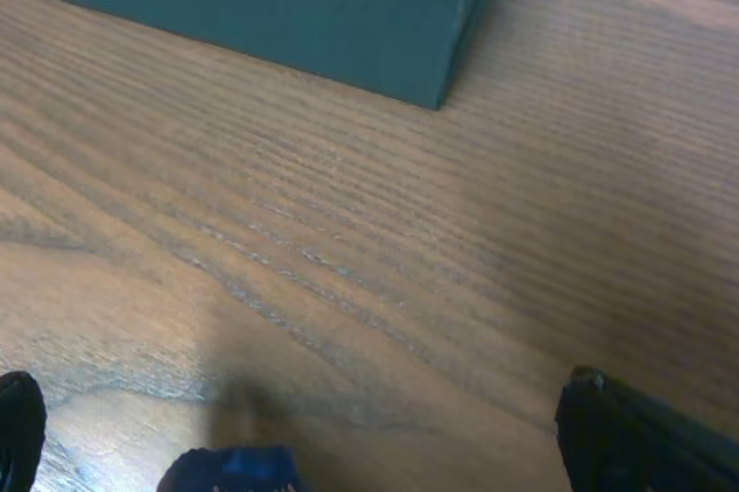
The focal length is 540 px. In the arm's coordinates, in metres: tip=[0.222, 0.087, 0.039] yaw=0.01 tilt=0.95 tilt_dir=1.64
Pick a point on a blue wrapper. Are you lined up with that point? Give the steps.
Blue wrapper: at (236, 486)
Going straight down, the gripper lands at: (309, 445)
Error right in the image ≈ -0.015 m
Error up in the image ≈ -0.011 m
Image right, in the arm's axes = (cos(yaw), sin(yaw)) = (cos(0.01), sin(0.01)) = (1.000, 0.010)
Image up, in the arm's axes = (-sin(yaw), cos(yaw)) = (-0.010, 1.000)
Move = error right × image right + error up × image up = -0.015 × (1.000, 0.010) + (-0.011) × (-0.010, 1.000) = (-0.015, -0.011) m
Goal = tip + move = (0.222, 0.087) + (-0.015, -0.011) = (0.207, 0.076) m
Length of the move = √((-0.015)² + (-0.011)²) = 0.019 m
Lined up (within 0.02 m)? 0.019 < 0.02, so yes
